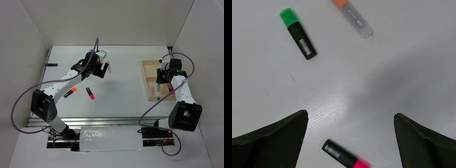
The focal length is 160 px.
Operator: How far would my fingertips travel in a straight line to get to the pink-ended marker at (347,159)?
A) 52.4 cm
B) 31.9 cm
C) 19.4 cm
Robot: C)
